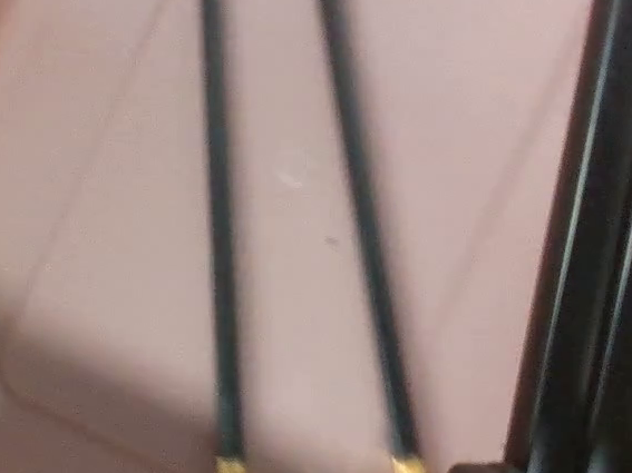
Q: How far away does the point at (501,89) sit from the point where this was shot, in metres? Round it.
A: Estimated at 0.27 m.
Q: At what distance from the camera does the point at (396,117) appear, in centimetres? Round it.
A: Depth: 27 cm.
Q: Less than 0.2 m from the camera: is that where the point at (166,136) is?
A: no
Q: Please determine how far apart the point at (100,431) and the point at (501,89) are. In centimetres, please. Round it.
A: Close to 14 cm.
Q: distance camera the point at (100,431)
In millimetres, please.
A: Looks like 257 mm.
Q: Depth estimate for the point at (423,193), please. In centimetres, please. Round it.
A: Depth: 27 cm.
